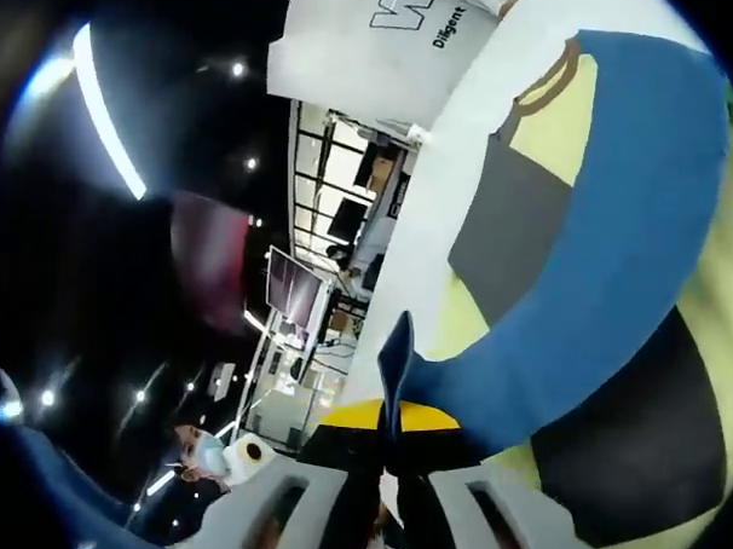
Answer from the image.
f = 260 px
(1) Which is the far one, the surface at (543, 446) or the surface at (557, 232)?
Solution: The surface at (557, 232), by depth.
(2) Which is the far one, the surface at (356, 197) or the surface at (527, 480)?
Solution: The surface at (356, 197), by depth.
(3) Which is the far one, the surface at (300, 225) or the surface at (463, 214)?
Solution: The surface at (300, 225), by depth.
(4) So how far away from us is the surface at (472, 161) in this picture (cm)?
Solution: Roughly 35.4 centimeters.
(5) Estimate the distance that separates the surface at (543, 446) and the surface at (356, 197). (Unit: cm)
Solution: It's about 476.6 centimeters.
